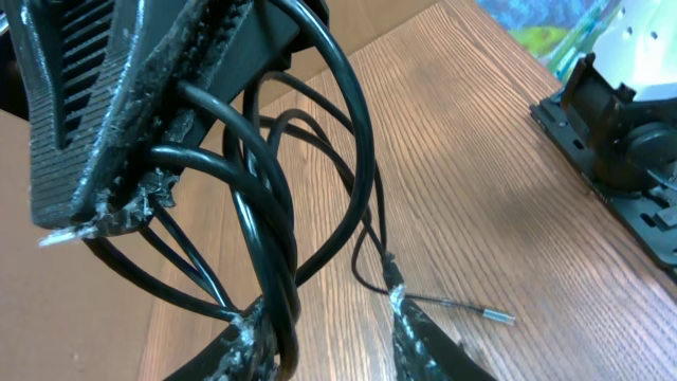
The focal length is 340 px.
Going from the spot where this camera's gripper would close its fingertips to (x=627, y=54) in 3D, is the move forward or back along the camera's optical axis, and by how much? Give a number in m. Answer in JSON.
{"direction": "forward", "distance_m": 0.147}

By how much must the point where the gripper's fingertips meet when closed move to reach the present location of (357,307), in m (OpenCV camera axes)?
(0.024, 0.121, 0.361)

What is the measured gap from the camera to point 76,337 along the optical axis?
0.533 m

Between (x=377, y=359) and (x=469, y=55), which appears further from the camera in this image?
(x=469, y=55)

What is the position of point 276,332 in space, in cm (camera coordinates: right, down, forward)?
(-1.6, 3.7, 9.0)

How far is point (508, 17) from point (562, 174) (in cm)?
56.5

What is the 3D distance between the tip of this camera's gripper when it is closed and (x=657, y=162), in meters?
0.301

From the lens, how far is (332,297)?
0.481 meters

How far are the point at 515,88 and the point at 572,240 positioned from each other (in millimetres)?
255

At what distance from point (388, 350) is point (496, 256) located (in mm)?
169

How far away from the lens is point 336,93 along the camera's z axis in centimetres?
74.0

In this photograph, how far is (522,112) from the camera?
0.489m

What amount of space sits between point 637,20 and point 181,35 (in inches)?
11.71

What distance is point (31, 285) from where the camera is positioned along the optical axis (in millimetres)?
510

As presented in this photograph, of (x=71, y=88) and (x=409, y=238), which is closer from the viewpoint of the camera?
(x=71, y=88)

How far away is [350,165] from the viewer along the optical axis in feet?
1.972

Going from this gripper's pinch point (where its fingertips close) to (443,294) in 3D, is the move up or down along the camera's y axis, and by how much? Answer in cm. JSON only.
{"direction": "down", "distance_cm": 9.0}

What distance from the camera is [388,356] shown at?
40.3 centimetres

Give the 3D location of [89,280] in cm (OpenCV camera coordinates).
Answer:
(-42.9, 15.5, 58.4)

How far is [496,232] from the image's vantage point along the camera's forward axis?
418 millimetres

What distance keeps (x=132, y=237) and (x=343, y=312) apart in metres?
0.494

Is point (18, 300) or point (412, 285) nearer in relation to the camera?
point (412, 285)

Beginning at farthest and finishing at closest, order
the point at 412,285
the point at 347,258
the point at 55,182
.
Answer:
the point at 347,258 > the point at 412,285 > the point at 55,182

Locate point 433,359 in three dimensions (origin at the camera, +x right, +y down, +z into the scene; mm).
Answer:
(17, 30, 61)

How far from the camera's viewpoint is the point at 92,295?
0.579 metres

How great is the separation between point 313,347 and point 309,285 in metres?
0.089

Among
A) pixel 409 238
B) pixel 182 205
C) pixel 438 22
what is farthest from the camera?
pixel 182 205
